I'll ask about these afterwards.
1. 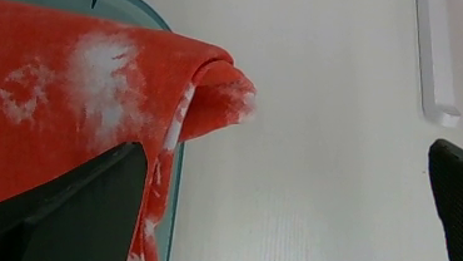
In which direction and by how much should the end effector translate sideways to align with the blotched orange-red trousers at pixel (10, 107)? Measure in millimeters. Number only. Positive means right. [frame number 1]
-148
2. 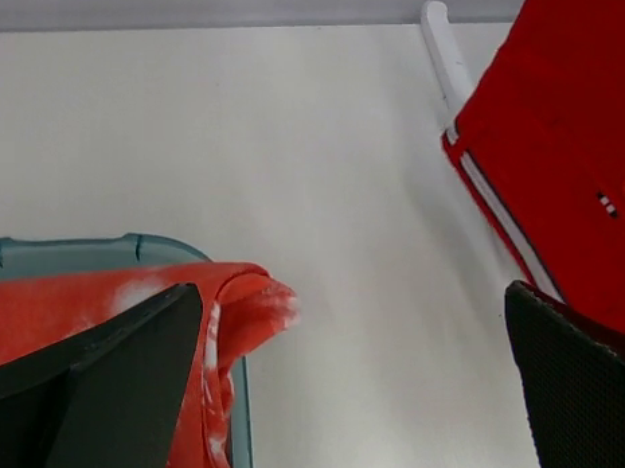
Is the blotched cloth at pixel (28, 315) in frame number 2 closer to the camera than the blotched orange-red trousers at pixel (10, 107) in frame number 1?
No
